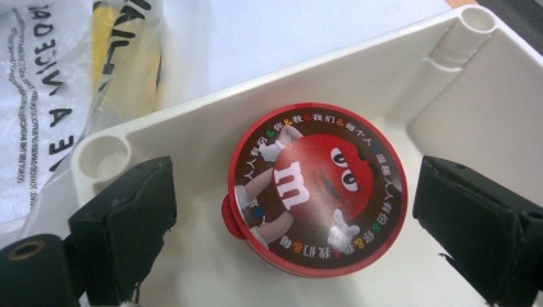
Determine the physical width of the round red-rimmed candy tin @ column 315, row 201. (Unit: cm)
6.2cm
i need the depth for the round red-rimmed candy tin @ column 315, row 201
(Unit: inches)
3.7in
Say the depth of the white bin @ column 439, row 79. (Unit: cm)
15.6cm
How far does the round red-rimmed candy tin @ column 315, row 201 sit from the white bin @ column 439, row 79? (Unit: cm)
11.7cm
